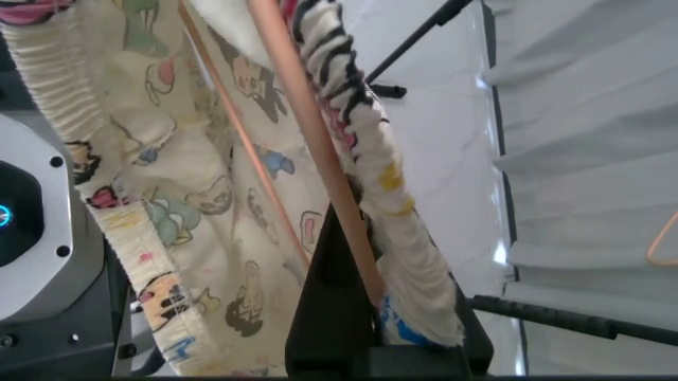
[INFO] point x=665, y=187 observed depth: 1.02 meters.
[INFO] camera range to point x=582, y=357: 1.21 meters.
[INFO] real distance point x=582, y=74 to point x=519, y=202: 0.54 meters.
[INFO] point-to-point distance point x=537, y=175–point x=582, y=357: 0.69 meters.
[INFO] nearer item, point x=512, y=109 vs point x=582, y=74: Point x=582, y=74.
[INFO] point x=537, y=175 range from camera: 1.38 meters.
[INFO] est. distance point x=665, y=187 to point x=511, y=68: 0.70 meters.
